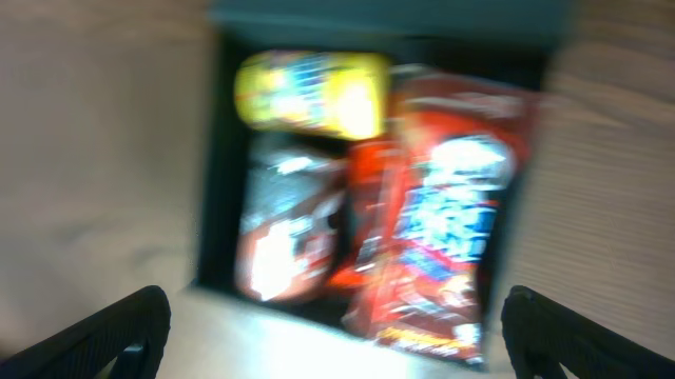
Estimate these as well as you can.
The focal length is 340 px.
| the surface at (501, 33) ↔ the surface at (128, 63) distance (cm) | 31.5 |
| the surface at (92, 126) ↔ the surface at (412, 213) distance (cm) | 32.6 |
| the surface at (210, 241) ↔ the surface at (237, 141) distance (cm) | 7.5 |
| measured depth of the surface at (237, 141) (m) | 0.248 |
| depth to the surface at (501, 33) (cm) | 17.3 |
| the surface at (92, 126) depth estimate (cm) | 33.5 |
